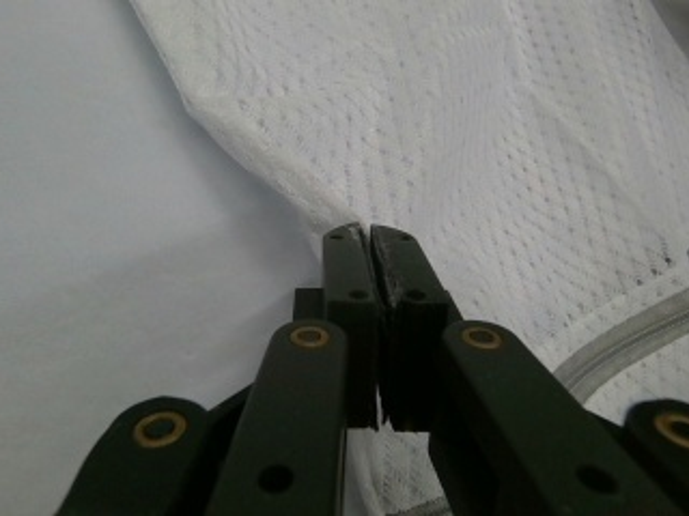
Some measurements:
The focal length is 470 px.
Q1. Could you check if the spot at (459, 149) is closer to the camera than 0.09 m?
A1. no

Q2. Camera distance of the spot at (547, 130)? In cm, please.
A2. I'd estimate 19.0 cm.

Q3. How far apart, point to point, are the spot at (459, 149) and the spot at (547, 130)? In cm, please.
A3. About 5.0 cm.

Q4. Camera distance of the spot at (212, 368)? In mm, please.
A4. It's about 106 mm away.

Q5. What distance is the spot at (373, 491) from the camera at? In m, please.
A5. The camera is 0.098 m from the spot at (373, 491).

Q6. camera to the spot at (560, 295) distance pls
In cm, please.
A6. About 16.8 cm.

